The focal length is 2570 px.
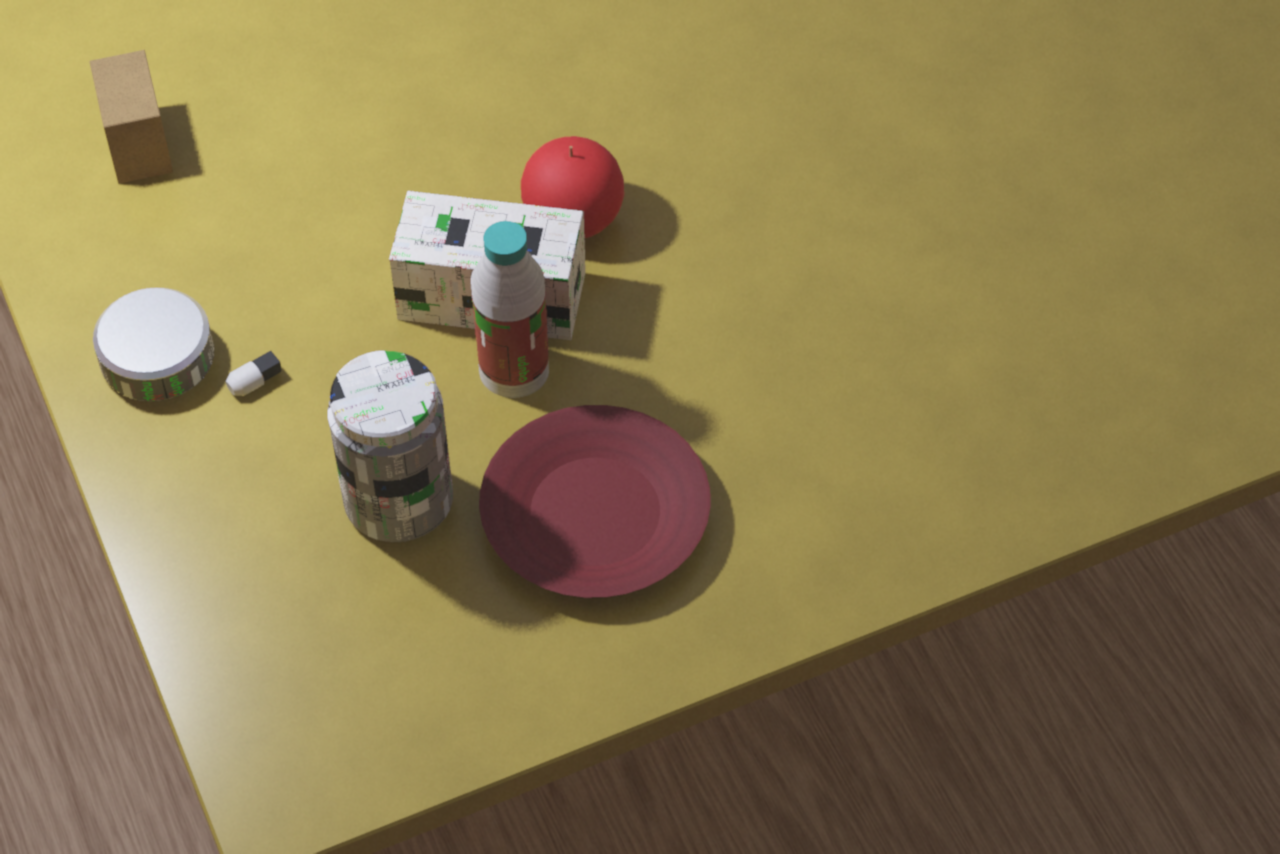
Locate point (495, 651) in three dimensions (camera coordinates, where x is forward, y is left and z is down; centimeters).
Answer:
(176.6, 9.9, 15.4)

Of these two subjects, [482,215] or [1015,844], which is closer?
[482,215]

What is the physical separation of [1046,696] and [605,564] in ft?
2.79

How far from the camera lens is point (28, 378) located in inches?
108.19

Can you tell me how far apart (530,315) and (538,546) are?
16.4 cm

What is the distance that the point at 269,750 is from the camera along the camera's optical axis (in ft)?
5.65

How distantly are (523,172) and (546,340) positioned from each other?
15.5cm

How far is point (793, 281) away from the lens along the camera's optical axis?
1954mm

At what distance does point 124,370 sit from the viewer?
186.5 cm

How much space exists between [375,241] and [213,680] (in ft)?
1.30

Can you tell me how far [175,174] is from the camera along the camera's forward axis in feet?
6.62

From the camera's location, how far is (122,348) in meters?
1.88

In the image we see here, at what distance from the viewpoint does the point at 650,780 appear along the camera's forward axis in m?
2.47

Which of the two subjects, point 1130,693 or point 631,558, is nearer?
point 631,558

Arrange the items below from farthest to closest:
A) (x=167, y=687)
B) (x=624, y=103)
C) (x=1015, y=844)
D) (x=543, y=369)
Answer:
(x=1015, y=844)
(x=624, y=103)
(x=543, y=369)
(x=167, y=687)

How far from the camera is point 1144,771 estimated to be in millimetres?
2471

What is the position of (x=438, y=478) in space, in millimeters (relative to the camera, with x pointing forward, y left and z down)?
(1779, 140, 36)
